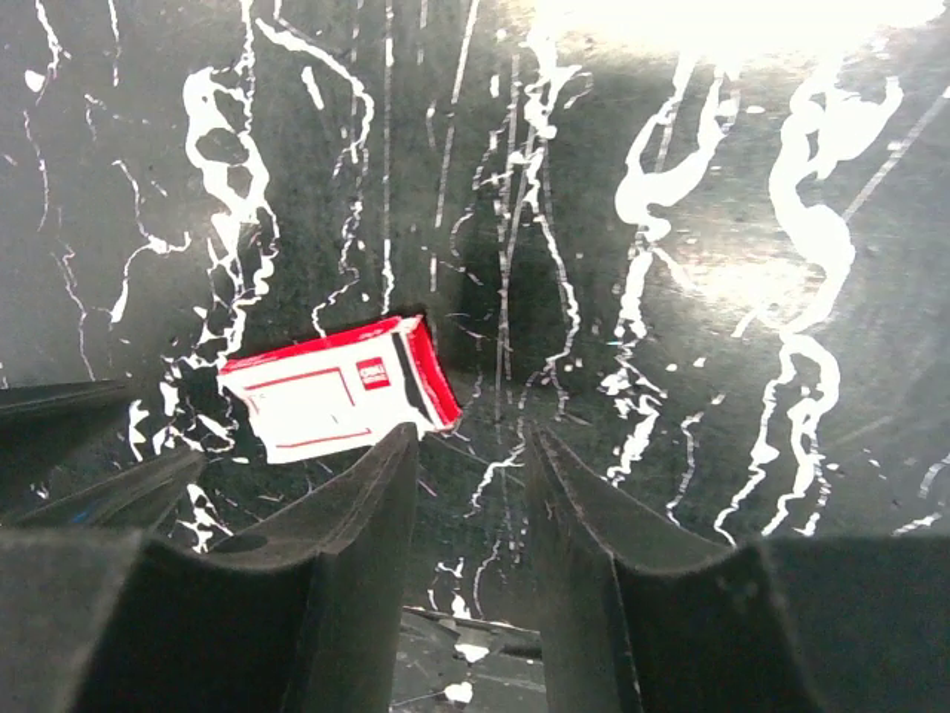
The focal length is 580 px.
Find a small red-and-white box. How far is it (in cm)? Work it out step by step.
Location: (328, 394)
Opposite edges: (323, 337), (353, 447)
Size in the image = sqrt((353 - 323)**2 + (447 - 337)**2) = 114 px
True size ~ 3.9 cm
Depth = focal length * true size / size in the image = 580 * 3.9 / 114 = 19.8 cm
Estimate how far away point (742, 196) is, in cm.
15.6
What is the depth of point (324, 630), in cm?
6.6
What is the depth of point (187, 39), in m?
0.164
